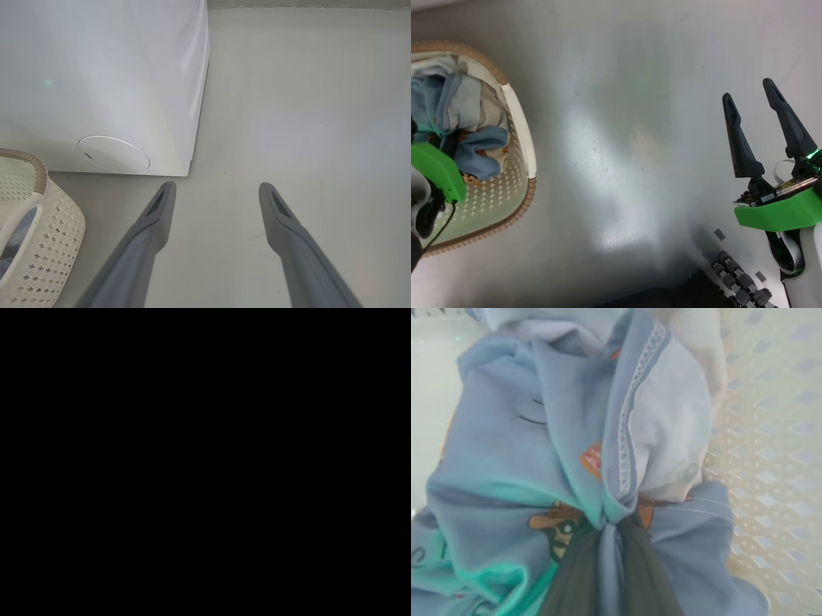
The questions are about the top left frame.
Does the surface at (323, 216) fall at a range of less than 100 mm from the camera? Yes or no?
no

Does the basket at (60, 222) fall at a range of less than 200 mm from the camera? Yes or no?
no

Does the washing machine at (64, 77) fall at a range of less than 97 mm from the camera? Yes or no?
no

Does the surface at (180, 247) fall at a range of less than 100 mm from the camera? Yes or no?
no

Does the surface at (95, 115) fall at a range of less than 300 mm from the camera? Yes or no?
yes

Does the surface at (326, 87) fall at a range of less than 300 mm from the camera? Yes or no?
no

